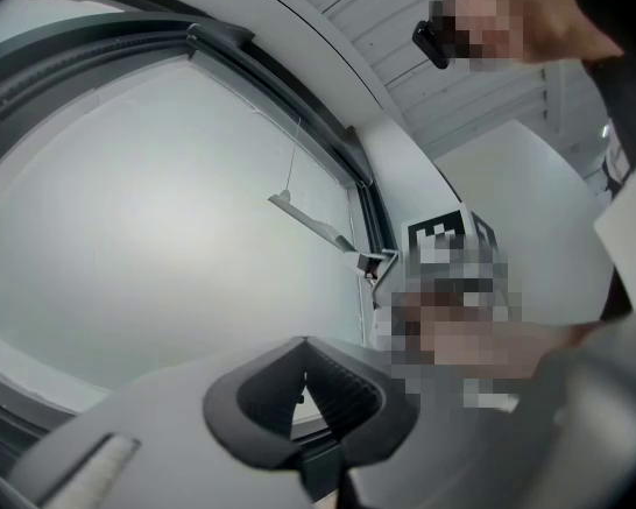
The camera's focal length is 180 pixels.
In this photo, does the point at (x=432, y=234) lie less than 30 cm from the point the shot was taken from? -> yes
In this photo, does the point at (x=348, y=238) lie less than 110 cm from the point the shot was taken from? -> yes
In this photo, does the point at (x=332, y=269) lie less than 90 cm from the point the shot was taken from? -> yes
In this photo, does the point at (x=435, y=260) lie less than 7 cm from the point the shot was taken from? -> no
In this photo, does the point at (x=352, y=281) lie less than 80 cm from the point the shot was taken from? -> yes
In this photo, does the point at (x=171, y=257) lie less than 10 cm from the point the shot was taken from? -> no
